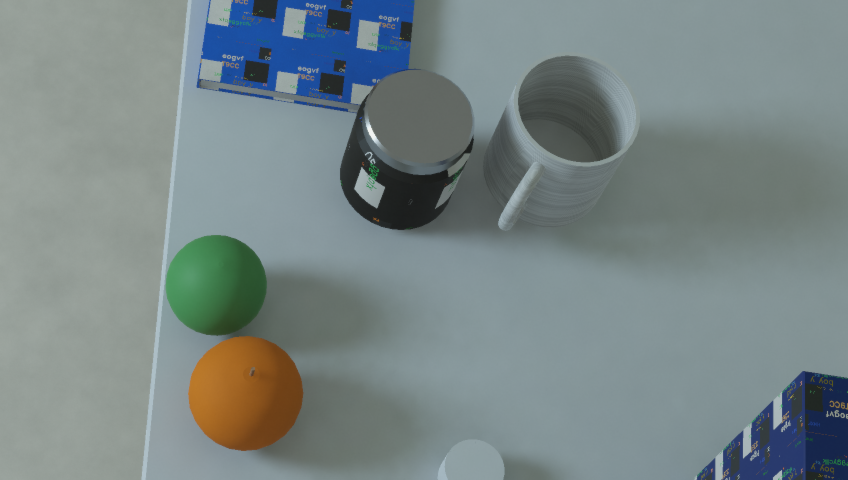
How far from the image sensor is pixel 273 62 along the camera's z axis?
4.411ft

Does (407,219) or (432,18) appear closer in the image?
(407,219)

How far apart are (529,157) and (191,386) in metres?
0.277

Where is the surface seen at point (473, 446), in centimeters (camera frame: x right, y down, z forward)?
(3.3, 13.6, 123.7)

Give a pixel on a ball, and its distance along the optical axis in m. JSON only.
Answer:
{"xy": [216, 285], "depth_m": 1.208}

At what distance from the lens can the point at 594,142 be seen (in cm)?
136.6

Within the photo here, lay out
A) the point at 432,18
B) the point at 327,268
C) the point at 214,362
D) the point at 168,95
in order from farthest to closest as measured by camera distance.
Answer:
the point at 168,95 > the point at 432,18 > the point at 327,268 > the point at 214,362

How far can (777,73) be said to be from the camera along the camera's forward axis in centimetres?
144.0

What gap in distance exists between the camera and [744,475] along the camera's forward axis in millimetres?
1178

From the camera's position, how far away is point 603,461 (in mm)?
1276

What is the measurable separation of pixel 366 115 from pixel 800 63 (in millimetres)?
391

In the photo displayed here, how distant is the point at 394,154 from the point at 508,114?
0.097 meters

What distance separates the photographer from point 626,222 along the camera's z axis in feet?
4.457

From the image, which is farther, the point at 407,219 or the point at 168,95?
the point at 168,95

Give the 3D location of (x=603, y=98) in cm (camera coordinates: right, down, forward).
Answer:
(12.7, -10.0, 132.5)

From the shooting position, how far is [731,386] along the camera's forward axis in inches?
51.89

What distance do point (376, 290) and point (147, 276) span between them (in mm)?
819

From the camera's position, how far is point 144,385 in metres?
2.016
